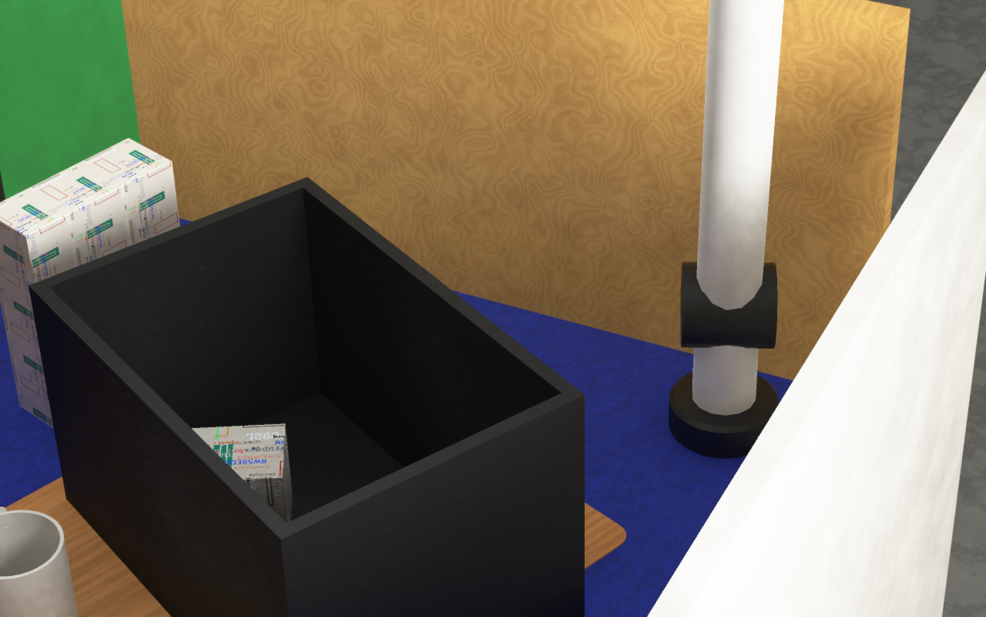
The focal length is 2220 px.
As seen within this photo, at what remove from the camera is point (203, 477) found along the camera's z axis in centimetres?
158.2

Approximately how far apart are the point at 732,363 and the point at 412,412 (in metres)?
0.272

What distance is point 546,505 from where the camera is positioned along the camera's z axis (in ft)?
5.436

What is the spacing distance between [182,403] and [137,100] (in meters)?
0.530

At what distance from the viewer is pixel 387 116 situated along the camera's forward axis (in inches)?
85.78

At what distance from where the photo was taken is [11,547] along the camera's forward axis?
175.5 cm

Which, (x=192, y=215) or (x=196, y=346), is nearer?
(x=196, y=346)

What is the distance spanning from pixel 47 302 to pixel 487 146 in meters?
0.554

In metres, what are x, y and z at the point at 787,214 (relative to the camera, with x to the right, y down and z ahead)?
(0.269, -0.085, 2.027)

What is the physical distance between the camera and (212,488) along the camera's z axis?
5.173 feet

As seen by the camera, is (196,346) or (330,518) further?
(196,346)

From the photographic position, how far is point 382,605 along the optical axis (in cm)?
159.7

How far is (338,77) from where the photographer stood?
2.180 metres

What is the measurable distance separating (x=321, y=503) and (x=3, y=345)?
1.287 ft

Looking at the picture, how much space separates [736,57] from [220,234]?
1.525ft

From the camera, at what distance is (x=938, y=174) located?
1631mm

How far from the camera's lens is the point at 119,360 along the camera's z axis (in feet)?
5.483

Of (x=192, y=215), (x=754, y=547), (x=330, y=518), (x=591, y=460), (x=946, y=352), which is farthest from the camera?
(x=192, y=215)

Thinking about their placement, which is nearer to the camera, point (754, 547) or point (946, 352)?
point (754, 547)

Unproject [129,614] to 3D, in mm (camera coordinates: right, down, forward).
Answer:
(-289, 243, 1765)

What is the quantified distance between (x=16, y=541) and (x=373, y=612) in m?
0.331

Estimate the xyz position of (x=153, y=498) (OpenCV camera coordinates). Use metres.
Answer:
(-0.258, 0.144, 1.692)

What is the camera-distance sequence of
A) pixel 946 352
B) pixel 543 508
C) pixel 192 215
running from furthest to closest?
pixel 192 215, pixel 946 352, pixel 543 508
